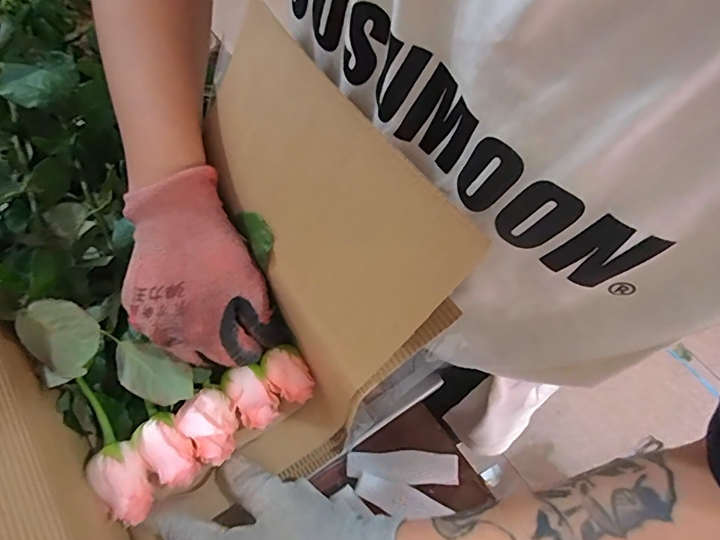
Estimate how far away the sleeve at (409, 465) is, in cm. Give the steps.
Opposite edges: (346, 467), (458, 467)
Physical span ≈ 9.2 cm
Span in pixels = 458 - 346 = 112 px
Focal length ≈ 480 px
Distance = focal length · physical span / span in pixels = 480 · 9.2 / 112 = 39.4 cm
